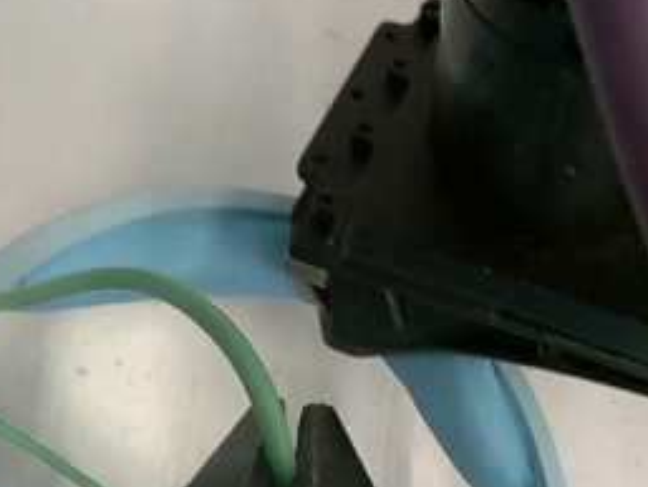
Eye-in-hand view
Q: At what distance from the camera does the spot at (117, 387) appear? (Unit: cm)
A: 31.2 centimeters
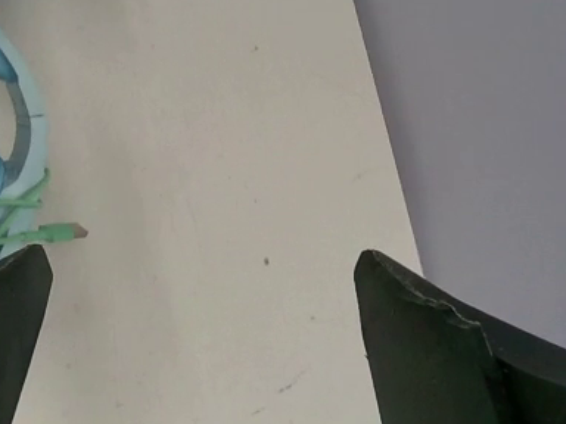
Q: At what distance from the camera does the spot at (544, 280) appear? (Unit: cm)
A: 57.9 centimeters
